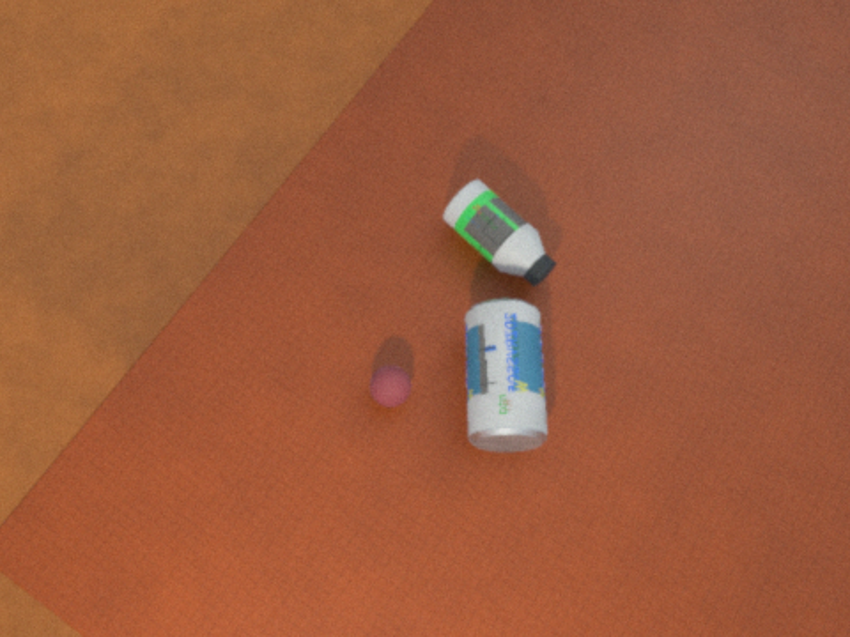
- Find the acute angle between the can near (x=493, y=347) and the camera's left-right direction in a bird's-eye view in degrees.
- 90 degrees
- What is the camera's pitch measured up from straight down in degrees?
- 24 degrees
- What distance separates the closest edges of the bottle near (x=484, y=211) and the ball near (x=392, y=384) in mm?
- 137 millimetres
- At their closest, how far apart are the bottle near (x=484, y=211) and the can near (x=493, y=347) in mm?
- 32 millimetres
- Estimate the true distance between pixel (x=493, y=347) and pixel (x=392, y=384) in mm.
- 92 millimetres
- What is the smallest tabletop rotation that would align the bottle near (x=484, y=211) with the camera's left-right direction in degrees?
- 45 degrees
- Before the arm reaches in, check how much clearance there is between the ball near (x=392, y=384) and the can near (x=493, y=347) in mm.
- 49 millimetres
